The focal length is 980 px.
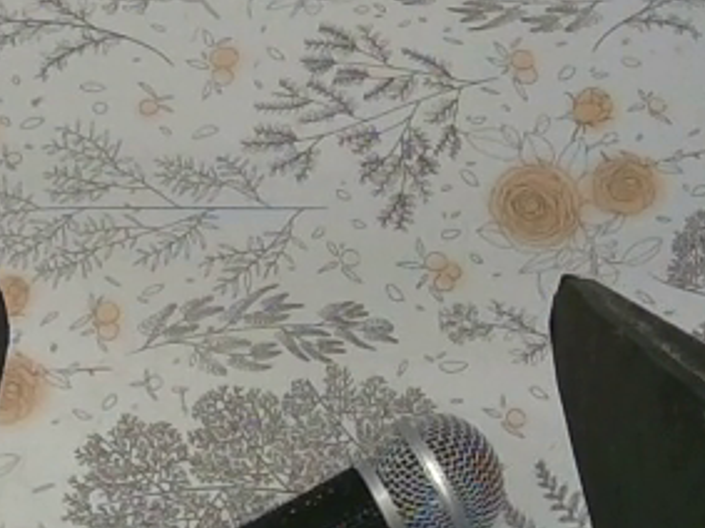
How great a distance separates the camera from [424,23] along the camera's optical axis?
0.459 metres

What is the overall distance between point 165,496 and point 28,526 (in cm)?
5.5

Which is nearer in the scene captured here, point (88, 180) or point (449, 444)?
point (449, 444)

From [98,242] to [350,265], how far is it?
11.0cm

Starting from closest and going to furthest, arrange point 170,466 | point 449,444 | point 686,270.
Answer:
point 449,444 < point 170,466 < point 686,270

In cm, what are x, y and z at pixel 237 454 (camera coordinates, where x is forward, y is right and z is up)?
(40.0, -4.7, -7.6)

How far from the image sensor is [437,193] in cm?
43.5

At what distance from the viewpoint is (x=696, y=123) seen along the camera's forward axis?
450mm

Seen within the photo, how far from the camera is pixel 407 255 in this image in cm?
42.7

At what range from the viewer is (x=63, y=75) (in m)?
0.444

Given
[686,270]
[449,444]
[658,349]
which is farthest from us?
[686,270]

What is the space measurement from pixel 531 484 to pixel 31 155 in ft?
0.842

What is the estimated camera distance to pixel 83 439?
0.399 metres

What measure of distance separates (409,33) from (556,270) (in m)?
0.129

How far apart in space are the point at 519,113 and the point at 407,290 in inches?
3.89

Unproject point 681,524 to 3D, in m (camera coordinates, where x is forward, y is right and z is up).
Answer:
(0.107, 0.034, -0.027)

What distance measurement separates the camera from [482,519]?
35.7 cm

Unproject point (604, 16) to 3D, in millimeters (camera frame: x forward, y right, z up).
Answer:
(464, 119, 118)

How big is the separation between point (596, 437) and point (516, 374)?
0.283 m

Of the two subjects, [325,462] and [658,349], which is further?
[325,462]

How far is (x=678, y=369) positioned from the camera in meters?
0.108

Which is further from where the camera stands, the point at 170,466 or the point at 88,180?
the point at 88,180

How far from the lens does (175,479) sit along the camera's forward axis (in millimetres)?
397
